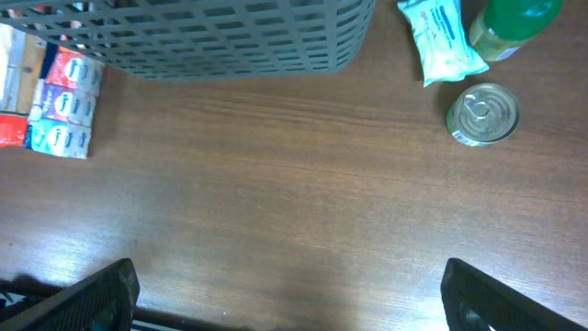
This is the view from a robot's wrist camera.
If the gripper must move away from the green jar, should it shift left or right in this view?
left

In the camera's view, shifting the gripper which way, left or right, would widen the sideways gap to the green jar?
left

